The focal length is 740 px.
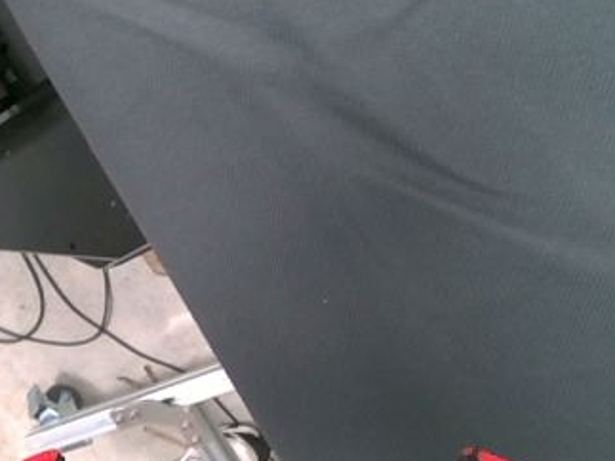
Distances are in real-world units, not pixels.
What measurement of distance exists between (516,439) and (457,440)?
1.6 centimetres

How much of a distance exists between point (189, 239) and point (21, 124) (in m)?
0.69

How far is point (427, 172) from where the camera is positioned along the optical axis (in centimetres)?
19.1

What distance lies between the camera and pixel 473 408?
21.1 cm

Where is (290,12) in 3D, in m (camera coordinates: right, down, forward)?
(-0.005, -0.051, 0.181)

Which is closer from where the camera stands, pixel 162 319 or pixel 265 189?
pixel 265 189

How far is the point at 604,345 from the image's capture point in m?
0.20

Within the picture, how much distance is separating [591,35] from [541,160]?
29 mm

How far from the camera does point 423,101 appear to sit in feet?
0.61

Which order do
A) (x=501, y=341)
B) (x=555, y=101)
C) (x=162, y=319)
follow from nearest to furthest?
(x=555, y=101) < (x=501, y=341) < (x=162, y=319)

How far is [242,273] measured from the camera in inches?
8.13

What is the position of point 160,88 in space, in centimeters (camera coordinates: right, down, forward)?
(-3.8, -3.7, 19.1)

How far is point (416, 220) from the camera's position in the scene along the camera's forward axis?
0.20 metres

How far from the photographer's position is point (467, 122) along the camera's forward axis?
7.31 inches

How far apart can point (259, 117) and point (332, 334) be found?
6.4 centimetres

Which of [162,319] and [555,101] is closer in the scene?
[555,101]

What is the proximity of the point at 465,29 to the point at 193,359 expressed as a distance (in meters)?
1.17

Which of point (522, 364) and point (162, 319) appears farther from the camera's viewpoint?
point (162, 319)

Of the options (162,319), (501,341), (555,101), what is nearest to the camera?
(555,101)

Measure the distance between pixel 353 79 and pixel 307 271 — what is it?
5.2cm

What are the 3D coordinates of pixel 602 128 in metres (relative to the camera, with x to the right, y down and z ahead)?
(0.067, -0.023, 0.183)

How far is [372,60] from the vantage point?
0.601ft

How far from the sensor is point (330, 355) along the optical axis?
21.1cm
